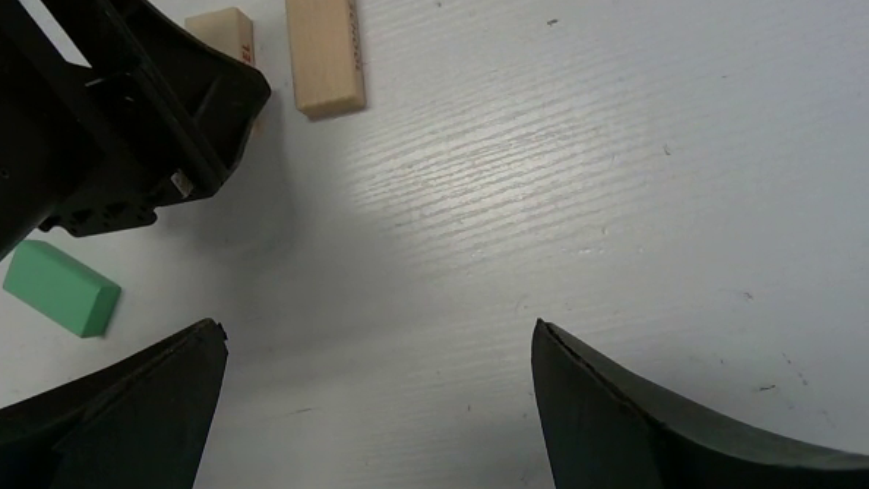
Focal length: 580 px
Operator: To put a marker next to the mint green block at (x=47, y=278) on the side farthest from the brown block at (x=321, y=3), should it go on the left or right of the mint green block at (x=47, y=278) in the photo?
Robot: left
Operator: Someone meant to say 'the left one' of the mint green block at (x=47, y=278) and the brown block at (x=321, y=3), as the camera sees them, but said 'the right one' by mistake. Which did they intend, the mint green block at (x=47, y=278) or the brown block at (x=321, y=3)?
Robot: the mint green block
